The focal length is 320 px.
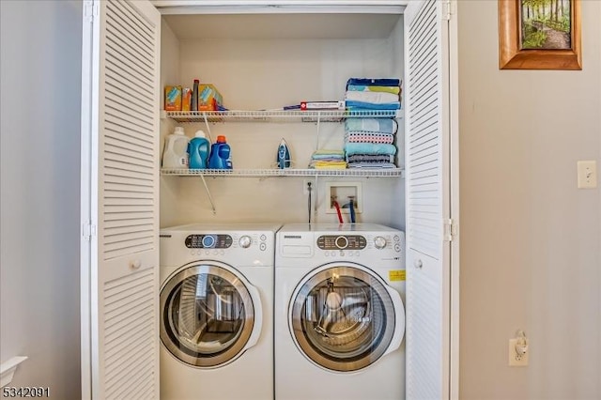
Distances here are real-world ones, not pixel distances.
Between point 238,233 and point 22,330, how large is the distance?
0.90 meters

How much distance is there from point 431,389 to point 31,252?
162 centimetres

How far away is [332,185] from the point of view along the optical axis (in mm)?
2289

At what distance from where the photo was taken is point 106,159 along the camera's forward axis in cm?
121

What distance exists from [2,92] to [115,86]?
337 millimetres

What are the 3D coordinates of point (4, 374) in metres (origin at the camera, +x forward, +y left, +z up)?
(1.04, 0.95, -0.56)

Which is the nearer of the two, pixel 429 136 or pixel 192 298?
pixel 429 136

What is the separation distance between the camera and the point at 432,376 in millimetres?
1301

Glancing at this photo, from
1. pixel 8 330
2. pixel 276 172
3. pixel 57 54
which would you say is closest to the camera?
pixel 8 330

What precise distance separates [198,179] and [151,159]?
77cm

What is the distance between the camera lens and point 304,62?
2316mm

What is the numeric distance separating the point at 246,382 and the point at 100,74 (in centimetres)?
153

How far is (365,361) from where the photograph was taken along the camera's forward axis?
5.37 ft

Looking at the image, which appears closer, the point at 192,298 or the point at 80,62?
the point at 80,62

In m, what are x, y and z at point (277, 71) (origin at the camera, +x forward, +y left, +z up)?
(2.32, 0.17, 0.92)

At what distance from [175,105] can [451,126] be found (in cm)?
161

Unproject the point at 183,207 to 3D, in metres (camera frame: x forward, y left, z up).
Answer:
(2.31, 0.84, -0.05)

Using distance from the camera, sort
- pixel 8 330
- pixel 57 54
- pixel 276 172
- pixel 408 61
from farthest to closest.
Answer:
1. pixel 276 172
2. pixel 408 61
3. pixel 57 54
4. pixel 8 330

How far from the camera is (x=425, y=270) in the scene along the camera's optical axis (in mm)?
1376

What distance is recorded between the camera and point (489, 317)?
1.50m

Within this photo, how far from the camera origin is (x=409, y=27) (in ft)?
5.12

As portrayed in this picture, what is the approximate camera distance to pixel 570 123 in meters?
1.48

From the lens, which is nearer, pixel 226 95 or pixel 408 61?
pixel 408 61
